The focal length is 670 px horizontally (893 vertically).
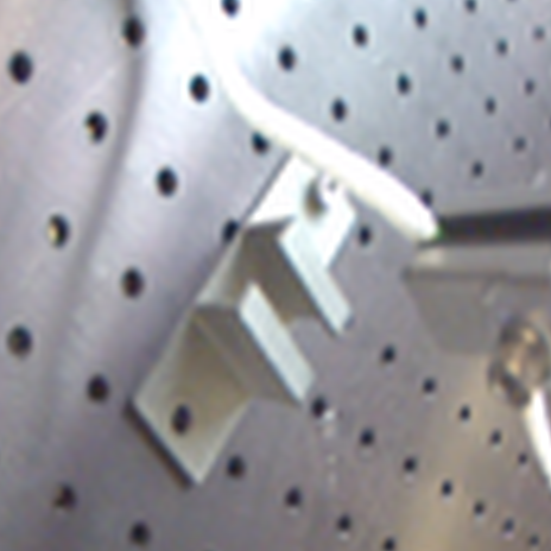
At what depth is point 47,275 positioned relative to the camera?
17.3cm

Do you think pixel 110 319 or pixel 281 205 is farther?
pixel 281 205

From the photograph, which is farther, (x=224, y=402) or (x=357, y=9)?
(x=357, y=9)

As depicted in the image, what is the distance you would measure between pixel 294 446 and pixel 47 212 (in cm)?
10.0

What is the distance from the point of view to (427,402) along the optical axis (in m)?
0.26

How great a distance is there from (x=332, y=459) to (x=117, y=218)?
0.10 metres

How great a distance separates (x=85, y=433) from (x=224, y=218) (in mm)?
65

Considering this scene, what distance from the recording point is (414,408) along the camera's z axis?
25.2 cm

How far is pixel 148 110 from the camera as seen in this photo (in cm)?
18.9

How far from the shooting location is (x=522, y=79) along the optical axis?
0.966 ft

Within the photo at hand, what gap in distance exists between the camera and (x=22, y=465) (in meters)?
0.17

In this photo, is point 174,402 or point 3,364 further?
point 174,402

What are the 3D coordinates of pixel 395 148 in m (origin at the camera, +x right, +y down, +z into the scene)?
(0.045, -0.036, 0.246)

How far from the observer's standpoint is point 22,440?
0.17m

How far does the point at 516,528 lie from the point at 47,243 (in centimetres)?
23.3

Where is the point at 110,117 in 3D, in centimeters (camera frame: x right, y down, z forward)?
(-4.7, -3.4, 18.3)

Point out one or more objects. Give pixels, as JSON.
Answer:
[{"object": "cable", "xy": [205, 34]}]

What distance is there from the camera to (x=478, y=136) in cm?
27.4
